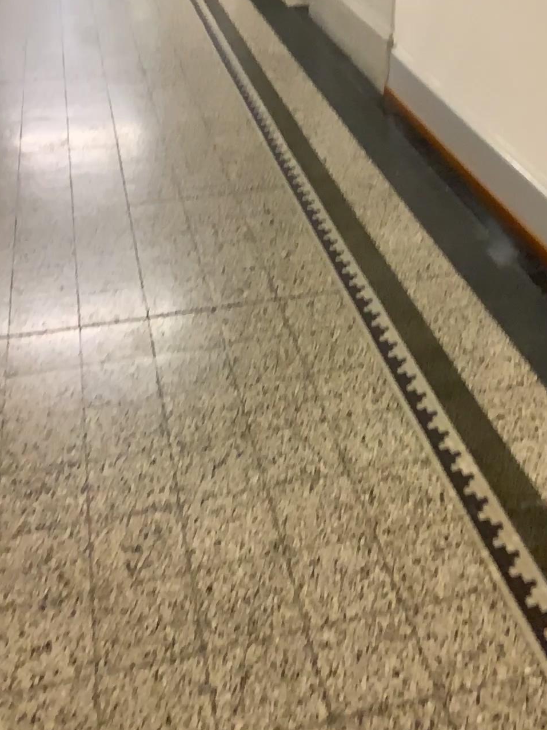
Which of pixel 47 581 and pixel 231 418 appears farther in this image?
pixel 231 418

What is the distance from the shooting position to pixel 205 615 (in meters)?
1.88

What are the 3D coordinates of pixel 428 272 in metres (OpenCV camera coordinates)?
(0.51, -0.30, 2.95)

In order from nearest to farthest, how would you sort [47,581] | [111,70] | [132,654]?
1. [132,654]
2. [47,581]
3. [111,70]

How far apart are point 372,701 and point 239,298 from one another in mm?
1444

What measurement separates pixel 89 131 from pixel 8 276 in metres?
1.28

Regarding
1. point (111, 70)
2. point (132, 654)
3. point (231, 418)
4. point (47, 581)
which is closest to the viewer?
point (132, 654)

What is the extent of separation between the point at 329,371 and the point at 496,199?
1.21 meters

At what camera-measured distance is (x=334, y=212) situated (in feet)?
10.9

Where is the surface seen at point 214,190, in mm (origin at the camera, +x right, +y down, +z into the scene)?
(-231, -672, 3508)

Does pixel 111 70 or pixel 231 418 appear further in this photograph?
pixel 111 70

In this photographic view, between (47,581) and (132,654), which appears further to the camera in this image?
(47,581)

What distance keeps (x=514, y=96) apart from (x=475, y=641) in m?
2.01

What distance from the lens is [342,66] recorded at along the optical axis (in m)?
4.72

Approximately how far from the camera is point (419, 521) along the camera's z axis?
2.06m

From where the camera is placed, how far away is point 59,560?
2.02 meters

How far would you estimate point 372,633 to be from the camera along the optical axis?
1828mm

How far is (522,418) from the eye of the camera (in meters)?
2.34

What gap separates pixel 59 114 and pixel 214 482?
2650 mm

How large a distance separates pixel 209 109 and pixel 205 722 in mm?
3149

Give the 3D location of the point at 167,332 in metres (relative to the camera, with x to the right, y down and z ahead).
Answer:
(-0.31, -0.10, 2.72)

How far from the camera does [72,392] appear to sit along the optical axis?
250cm

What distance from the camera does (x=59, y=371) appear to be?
2580 millimetres
